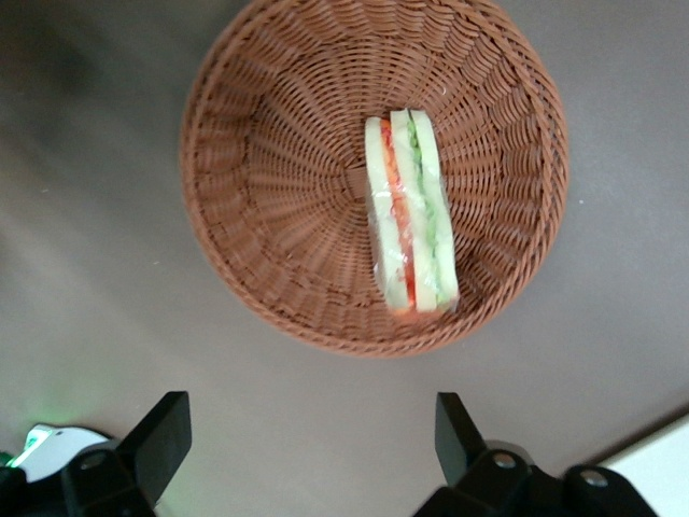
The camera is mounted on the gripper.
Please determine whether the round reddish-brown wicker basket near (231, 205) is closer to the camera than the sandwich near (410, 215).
nope
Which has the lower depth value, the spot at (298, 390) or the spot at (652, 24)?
the spot at (652, 24)
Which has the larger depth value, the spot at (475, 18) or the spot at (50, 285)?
the spot at (50, 285)
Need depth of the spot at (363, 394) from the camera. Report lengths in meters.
0.455 m
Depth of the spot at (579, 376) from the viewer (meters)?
0.398 m
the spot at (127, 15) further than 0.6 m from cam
nope
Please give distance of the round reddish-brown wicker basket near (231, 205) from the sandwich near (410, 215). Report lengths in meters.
0.173 m
